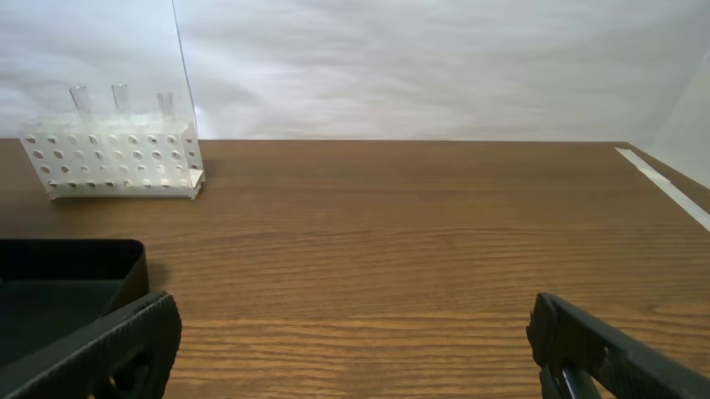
fingertip-to-tray located at (67,276) distance	35.0 cm
